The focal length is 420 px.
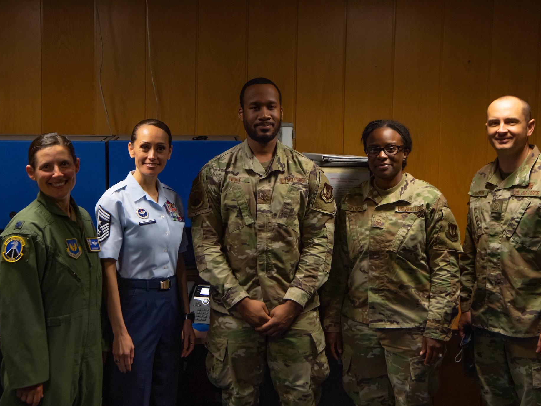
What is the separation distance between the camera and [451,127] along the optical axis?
2564mm

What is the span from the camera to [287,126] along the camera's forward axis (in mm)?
2265

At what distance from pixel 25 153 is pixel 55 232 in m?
0.76

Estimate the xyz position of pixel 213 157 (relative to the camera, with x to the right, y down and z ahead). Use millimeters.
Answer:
(-279, -222, 2055)

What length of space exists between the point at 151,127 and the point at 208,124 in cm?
82

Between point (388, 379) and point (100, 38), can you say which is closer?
point (388, 379)

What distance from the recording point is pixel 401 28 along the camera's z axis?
2515 millimetres

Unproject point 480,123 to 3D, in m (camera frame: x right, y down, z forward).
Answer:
(1.28, -0.48, 2.55)

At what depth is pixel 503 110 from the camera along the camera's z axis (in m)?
1.78

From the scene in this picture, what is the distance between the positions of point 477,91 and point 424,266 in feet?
4.55

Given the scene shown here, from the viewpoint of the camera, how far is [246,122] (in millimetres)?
1736

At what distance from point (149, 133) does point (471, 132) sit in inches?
76.0

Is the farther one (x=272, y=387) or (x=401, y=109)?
(x=401, y=109)

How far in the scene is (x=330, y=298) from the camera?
183 cm

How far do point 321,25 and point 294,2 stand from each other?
0.20m

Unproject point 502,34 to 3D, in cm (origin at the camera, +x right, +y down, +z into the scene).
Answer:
(139, -101, 252)

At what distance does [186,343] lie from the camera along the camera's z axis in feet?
5.66

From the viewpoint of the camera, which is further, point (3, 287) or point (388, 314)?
point (388, 314)

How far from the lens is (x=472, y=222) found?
1892 mm

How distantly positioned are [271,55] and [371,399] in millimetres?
1879

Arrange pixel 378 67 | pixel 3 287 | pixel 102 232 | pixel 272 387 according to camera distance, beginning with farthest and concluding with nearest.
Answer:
pixel 378 67, pixel 272 387, pixel 102 232, pixel 3 287

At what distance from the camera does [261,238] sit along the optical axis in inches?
64.5

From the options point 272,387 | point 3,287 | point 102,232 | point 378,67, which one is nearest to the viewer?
point 3,287
